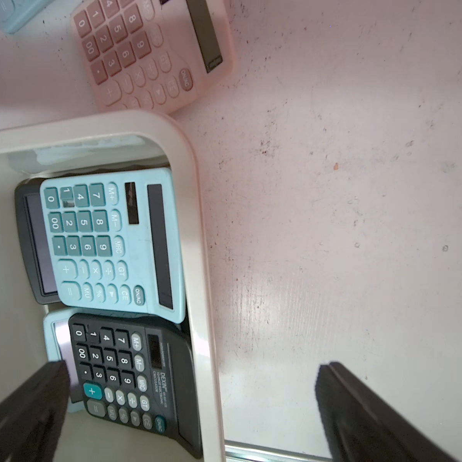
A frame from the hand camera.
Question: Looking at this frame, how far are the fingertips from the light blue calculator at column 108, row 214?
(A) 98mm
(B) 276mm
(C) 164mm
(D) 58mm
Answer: C

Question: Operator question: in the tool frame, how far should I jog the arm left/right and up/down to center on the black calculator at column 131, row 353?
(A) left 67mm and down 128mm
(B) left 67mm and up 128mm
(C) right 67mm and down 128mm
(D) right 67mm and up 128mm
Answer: A

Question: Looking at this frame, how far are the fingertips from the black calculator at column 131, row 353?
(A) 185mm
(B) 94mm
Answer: A

